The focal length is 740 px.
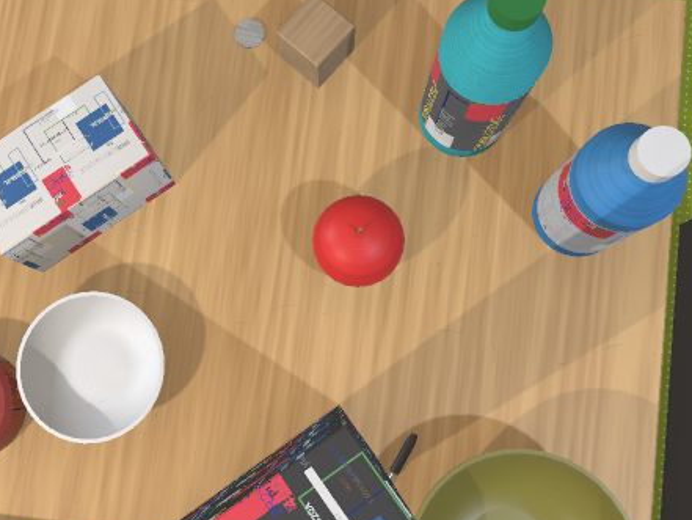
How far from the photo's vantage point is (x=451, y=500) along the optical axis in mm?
541

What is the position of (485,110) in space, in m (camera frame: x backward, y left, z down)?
(-0.502, -0.091, -0.098)

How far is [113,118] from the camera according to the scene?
51.7 cm

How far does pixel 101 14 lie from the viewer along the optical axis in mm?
616

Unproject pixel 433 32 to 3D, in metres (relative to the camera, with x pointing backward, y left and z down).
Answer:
(-0.617, -0.070, -0.184)

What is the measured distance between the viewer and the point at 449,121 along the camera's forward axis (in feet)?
1.770

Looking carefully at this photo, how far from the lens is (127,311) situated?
55.4 centimetres

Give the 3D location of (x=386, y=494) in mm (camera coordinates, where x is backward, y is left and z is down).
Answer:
(-266, -14, 84)

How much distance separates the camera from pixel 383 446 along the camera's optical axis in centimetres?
56.1

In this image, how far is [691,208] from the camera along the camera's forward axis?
1336mm

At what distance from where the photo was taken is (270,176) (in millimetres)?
595

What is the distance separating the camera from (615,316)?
1.905ft
